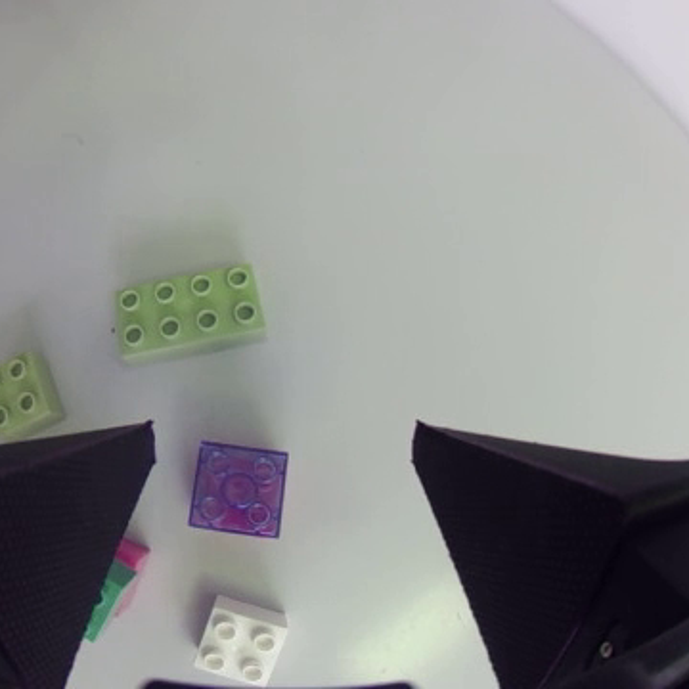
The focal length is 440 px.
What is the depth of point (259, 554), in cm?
16.8
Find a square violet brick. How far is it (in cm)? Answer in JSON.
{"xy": [240, 487], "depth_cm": 14.0}
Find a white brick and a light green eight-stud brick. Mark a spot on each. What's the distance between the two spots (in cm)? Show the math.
White brick: at (240, 634), depth ≈ 13.9 cm
Light green eight-stud brick: at (190, 312), depth ≈ 18.1 cm
Offset in the image plane ≈ 12.9 cm
Depth offset = 18.1 - 13.9 = 4.2 cm
Straight-line distance = √(offset in the image plane² + depth offset²) = √(12.9² + 4.2²) = 13.6 cm
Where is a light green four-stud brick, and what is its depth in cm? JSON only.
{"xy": [23, 391], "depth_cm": 16.4}
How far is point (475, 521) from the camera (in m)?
0.080
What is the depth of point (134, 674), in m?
0.143
